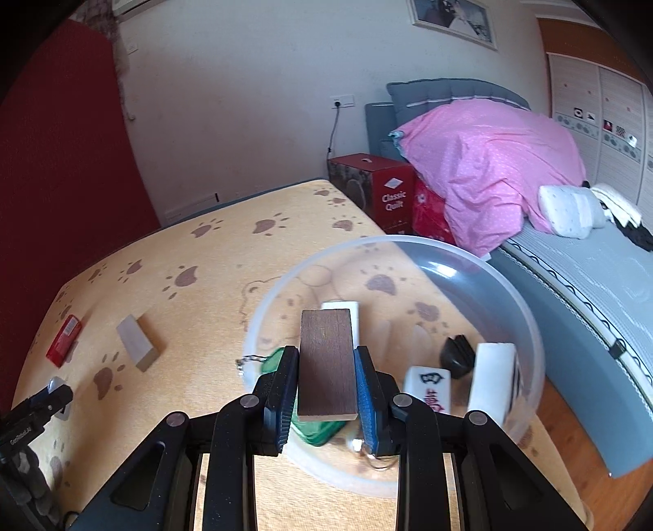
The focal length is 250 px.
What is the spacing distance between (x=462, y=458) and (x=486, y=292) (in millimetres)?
183

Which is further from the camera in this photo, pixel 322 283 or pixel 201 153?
pixel 201 153

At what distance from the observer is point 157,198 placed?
1.336 m

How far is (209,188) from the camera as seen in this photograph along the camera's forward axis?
1.440m

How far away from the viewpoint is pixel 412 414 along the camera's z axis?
7.0 centimetres

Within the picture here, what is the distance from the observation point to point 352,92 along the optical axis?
131.8cm

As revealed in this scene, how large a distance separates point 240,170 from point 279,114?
1.483ft

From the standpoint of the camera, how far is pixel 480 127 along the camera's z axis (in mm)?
851

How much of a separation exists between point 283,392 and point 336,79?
182.0 centimetres

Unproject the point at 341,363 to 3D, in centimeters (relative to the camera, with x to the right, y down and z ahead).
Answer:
(0.7, 3.7, 11.9)

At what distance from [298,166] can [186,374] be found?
1.621m

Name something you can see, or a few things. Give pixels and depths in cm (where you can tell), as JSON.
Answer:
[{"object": "pink quilt", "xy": [490, 163], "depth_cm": 77.8}, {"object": "red box", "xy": [376, 192], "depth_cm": 123.1}, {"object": "pale block", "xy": [137, 343], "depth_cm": 20.8}, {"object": "clear plastic bowl", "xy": [527, 319]}, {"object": "dark brown wooden block", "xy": [327, 364], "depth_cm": 11.9}, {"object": "mahjong tile", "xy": [429, 388], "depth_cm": 14.3}]

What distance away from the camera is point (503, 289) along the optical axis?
0.183 meters

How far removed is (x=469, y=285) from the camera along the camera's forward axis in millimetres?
216

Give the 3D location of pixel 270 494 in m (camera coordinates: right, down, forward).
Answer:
(-0.037, 0.134, 0.120)

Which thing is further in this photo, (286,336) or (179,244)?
(179,244)

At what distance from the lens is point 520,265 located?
0.790m

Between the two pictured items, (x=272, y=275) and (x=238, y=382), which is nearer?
(x=238, y=382)
